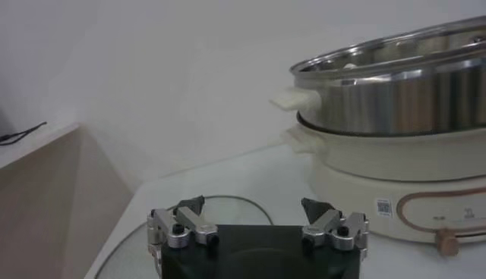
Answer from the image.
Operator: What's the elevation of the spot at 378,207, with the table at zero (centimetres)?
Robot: 5.7 centimetres
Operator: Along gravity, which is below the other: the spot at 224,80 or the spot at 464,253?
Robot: the spot at 464,253
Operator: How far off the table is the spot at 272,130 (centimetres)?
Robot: 4.6 centimetres
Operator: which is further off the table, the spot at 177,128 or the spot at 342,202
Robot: the spot at 177,128
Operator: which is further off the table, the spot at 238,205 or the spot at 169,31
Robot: the spot at 169,31
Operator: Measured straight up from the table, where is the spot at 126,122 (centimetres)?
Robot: 16.7 centimetres
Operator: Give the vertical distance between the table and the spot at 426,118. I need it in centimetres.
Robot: 17.0 centimetres
